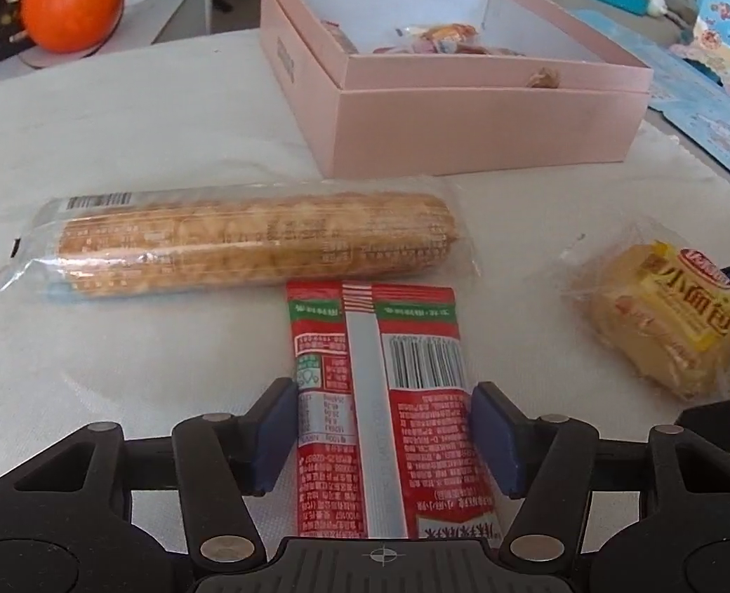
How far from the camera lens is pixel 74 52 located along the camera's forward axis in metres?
0.589

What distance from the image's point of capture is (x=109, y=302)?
7.30 inches

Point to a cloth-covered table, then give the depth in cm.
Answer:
(114, 137), 26.0 cm

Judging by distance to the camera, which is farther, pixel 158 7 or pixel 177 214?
pixel 158 7

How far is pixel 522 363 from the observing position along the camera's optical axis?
0.190 meters

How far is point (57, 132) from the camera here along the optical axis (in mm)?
259

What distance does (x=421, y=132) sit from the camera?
23.8 cm

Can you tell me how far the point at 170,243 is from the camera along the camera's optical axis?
0.556 feet

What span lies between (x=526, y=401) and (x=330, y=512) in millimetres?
84

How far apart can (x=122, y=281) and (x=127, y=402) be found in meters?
0.043

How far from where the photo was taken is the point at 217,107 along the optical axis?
0.952 ft

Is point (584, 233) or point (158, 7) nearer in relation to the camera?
point (584, 233)

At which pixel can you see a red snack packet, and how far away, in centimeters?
(380, 368), 16.1 centimeters

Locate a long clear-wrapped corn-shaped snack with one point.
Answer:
[254, 245]

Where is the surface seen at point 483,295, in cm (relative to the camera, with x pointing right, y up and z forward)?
(4.8, 0.0, 21.1)

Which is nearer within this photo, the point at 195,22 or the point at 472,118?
the point at 472,118

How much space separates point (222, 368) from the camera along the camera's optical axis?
0.174 m

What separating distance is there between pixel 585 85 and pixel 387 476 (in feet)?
0.748

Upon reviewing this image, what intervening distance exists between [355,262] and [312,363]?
0.046 metres

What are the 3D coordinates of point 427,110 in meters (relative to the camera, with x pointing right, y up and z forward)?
(0.028, 0.085, 0.229)
